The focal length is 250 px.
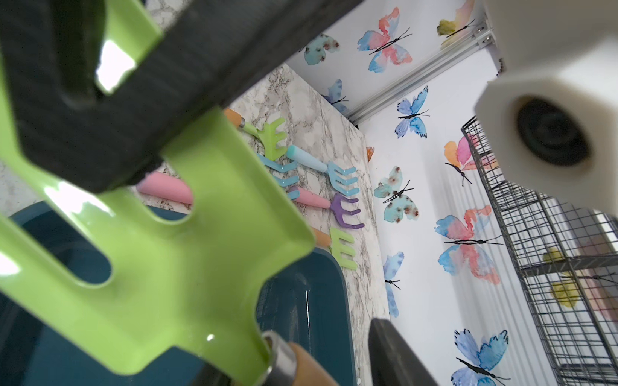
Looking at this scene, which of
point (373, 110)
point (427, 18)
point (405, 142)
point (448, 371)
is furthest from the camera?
point (373, 110)

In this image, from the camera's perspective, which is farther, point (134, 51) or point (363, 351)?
point (363, 351)

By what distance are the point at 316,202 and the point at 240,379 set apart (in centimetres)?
40.5

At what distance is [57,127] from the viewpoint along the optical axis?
0.153 feet

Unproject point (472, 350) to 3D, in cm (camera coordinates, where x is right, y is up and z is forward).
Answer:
(30.4, -27.4, 47.5)

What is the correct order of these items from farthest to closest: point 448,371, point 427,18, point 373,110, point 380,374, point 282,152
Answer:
point 373,110 → point 427,18 → point 448,371 → point 282,152 → point 380,374

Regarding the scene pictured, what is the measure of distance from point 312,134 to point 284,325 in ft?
1.216

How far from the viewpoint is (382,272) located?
60.4cm

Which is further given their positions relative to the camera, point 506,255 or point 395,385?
point 506,255

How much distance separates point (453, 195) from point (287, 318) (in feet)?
1.451

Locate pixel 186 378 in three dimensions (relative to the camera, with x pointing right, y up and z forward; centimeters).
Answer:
(-12.0, -16.9, 24.5)

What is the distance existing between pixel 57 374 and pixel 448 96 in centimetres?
78.3

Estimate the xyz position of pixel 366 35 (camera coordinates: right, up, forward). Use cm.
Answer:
(13.5, 34.7, 60.2)

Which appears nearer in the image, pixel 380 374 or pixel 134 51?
pixel 134 51

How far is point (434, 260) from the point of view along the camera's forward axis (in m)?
0.561

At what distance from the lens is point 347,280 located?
49.3 centimetres

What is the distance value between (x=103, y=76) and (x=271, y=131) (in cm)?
41.1

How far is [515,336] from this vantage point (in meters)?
0.442

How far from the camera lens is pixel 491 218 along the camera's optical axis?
0.510 m

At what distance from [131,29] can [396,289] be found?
65.0 cm

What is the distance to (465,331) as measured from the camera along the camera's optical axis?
490 millimetres

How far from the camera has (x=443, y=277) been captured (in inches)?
21.29

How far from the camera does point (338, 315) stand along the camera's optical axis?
35.9 cm
